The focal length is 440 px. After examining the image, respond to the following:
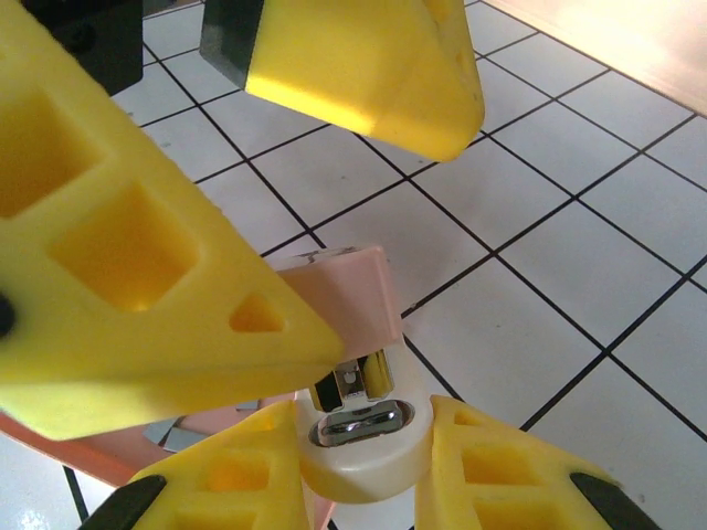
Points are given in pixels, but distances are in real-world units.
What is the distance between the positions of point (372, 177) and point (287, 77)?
0.282 meters

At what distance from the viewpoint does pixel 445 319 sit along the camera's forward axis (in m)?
0.295

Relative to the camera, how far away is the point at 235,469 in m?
0.066

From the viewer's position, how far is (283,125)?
0.412 m

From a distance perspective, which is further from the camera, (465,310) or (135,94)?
(135,94)

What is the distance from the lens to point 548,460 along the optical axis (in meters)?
0.065

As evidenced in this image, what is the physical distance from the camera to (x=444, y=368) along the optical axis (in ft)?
0.902

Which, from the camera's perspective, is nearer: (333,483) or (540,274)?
(333,483)

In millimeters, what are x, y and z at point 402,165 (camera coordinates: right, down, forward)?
(43, -92, 382)

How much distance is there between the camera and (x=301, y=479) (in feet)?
0.215

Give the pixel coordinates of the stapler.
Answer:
(365, 474)

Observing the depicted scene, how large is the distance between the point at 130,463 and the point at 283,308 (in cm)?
23.6

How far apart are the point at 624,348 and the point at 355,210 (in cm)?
21.4

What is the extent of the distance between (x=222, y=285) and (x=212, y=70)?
1.606ft

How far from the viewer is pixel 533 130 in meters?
0.414

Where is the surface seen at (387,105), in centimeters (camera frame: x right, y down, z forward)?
(0.7, -3.4, 9.0)

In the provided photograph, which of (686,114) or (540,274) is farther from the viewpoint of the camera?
(686,114)

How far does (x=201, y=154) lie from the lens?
388mm
